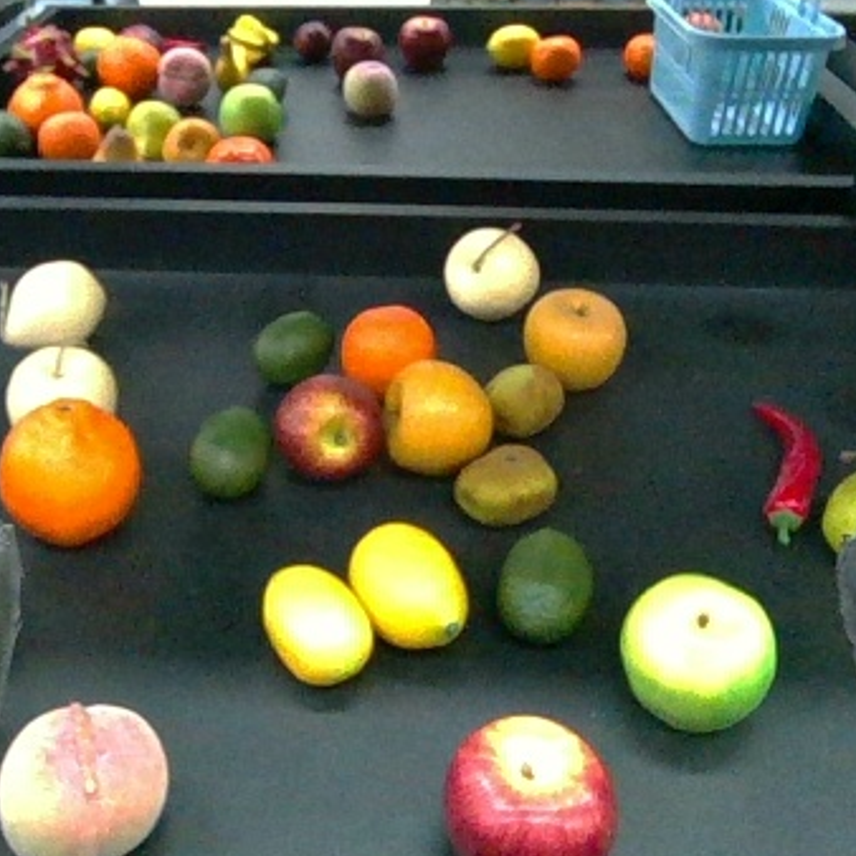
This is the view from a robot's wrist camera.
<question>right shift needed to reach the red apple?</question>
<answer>Yes.</answer>
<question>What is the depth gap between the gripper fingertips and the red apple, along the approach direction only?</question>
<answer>0.221 meters more.</answer>
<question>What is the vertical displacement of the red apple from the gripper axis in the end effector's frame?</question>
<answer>Go 0.358 meters down.</answer>
